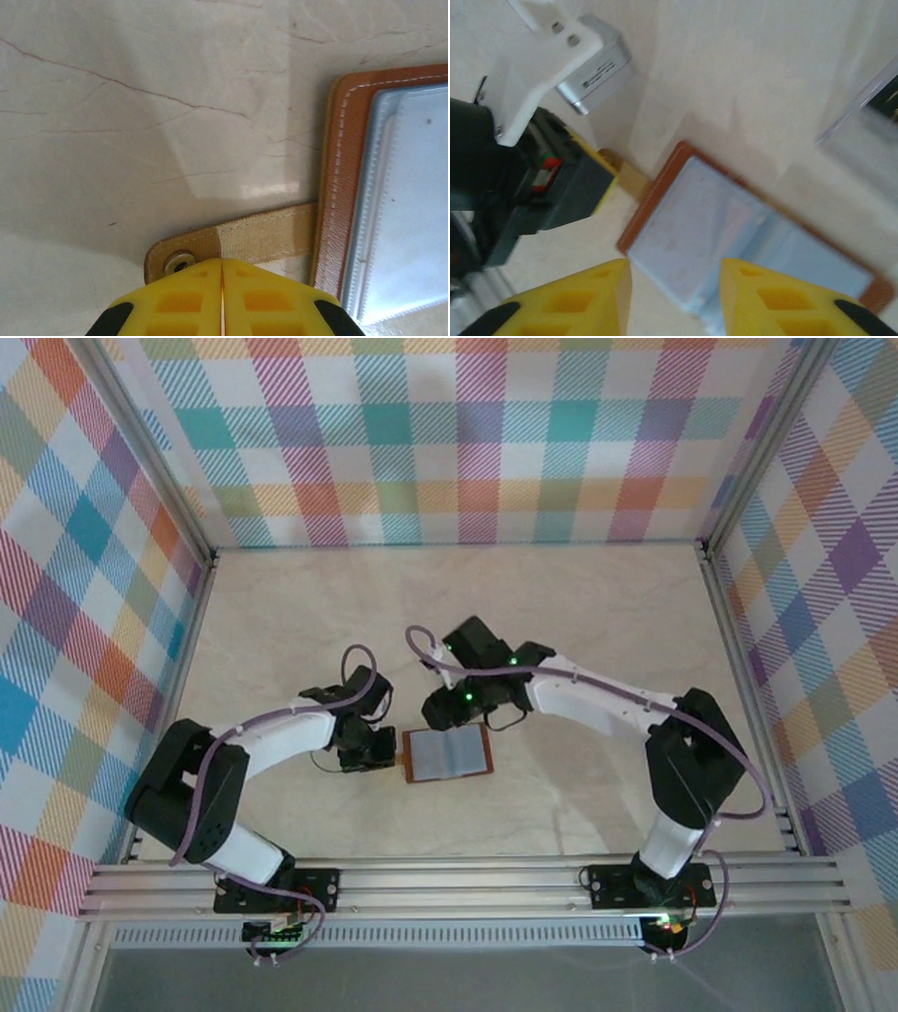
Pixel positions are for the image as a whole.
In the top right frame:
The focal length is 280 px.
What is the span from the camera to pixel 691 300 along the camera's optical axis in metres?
0.192

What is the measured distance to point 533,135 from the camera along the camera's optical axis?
0.141 meters

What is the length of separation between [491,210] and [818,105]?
0.654ft

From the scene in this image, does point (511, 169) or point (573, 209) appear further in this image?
point (573, 209)

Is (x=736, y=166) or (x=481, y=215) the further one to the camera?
(x=736, y=166)

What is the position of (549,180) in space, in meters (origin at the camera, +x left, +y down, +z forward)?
(0.061, 0.006, 0.138)

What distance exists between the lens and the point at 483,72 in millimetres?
307

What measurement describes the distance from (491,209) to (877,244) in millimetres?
216

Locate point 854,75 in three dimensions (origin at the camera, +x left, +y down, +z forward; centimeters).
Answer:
(-11.2, -5.7, 16.6)

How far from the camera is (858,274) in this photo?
0.534 ft

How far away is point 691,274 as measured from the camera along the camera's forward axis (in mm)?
193

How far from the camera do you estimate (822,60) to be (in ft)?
0.569

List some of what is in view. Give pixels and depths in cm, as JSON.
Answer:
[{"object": "white bracket", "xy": [548, 49], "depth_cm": 12.7}]

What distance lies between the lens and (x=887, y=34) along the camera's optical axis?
0.526ft

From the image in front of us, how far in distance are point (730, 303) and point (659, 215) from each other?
0.433 feet

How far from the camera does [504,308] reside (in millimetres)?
61

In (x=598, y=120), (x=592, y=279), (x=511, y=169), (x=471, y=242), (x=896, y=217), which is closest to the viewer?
(x=592, y=279)

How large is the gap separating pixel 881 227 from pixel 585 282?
17.0cm
